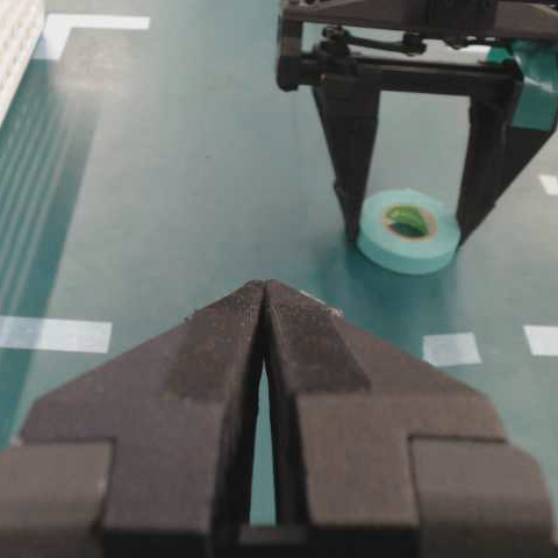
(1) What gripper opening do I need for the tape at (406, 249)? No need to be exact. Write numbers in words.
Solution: Fifty millimetres
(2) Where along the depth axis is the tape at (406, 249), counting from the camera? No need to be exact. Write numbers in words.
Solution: Three hundred sixty-six millimetres
